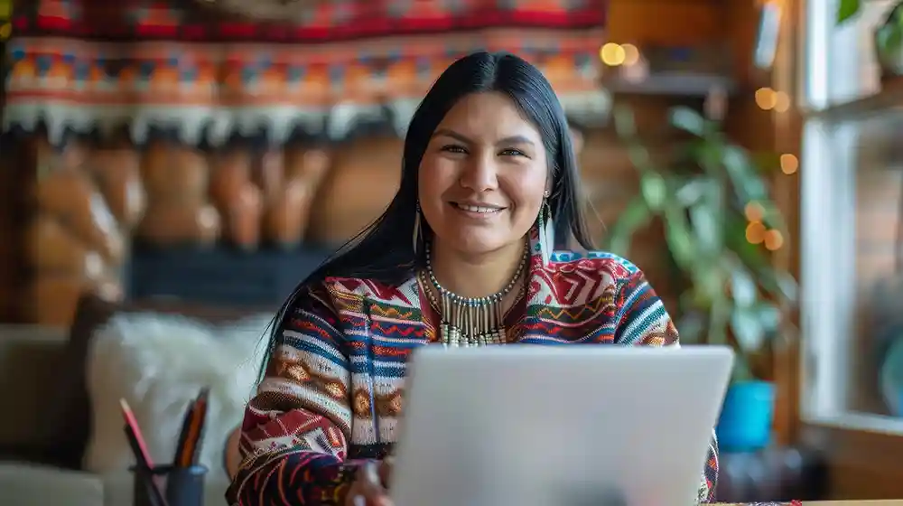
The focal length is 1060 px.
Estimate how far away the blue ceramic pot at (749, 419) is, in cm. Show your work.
Opposite edges: (745, 379), (745, 451)
Actual span across the view ≈ 19.0 cm
Span in pixels = 451 - 379 = 72 px
Distance = focal length · actual span / span in pixels = 1060 · 19.0 / 72 = 279.7 cm
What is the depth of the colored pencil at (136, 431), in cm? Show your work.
Opposite edges: (121, 398), (148, 469)
Actual span across the view ≈ 11.0 cm
Span in pixels = √((148 - 121)² + (469 - 398)²) = 76 px
Distance = focal length · actual span / span in pixels = 1060 · 11.0 / 76 = 153.4 cm
